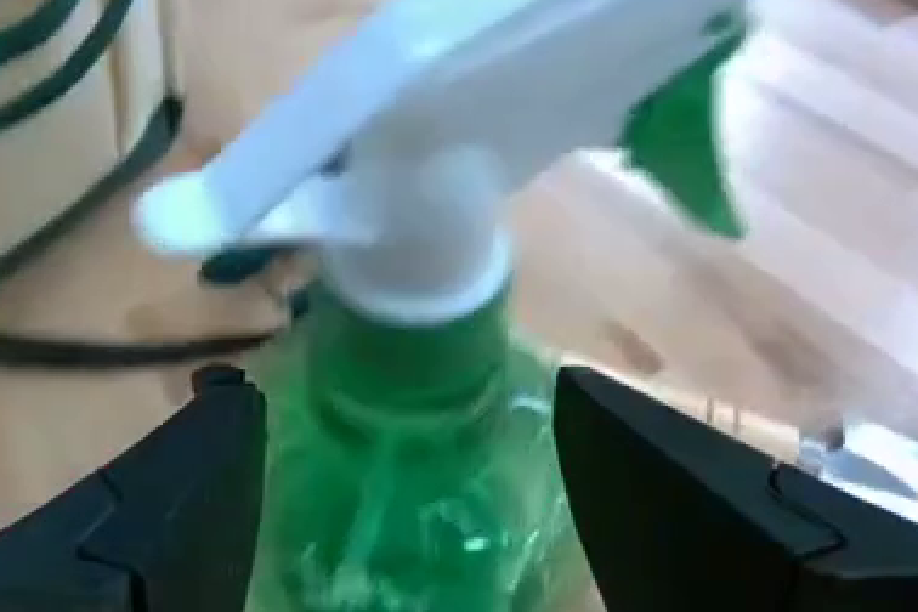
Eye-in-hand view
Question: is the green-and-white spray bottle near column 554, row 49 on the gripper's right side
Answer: yes

